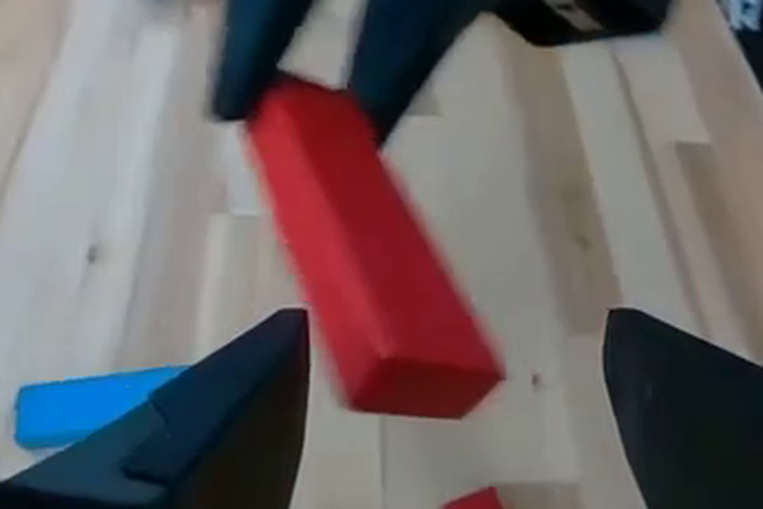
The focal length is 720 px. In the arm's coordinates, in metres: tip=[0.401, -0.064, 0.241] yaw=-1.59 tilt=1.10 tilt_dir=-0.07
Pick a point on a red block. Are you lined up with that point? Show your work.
Red block: at (419, 368)
Going straight down, the gripper lands at: (447, 370)
Offset right in the picture ≈ -0.005 m
Offset up in the picture ≈ 0.000 m
Picture right, in the arm's axes = (cos(yaw), sin(yaw)) = (cos(-1.59), sin(-1.59)) = (-0.019, -1.000)
Picture up, in the arm's axes = (-sin(yaw), cos(yaw)) = (1.000, -0.019)
Move = offset right × picture right + offset up × picture up = -0.005 × (-0.019, -1.000) + 0.000 × (1.000, -0.019) = (0.000, 0.005) m
Target = tip + move = (0.401, -0.064) + (0.000, 0.005) = (0.401, -0.059) m
Length of the move = √(0.000² + 0.005²) = 0.005 m
Lined up (within 0.02 m)? 0.005 < 0.02, so yes
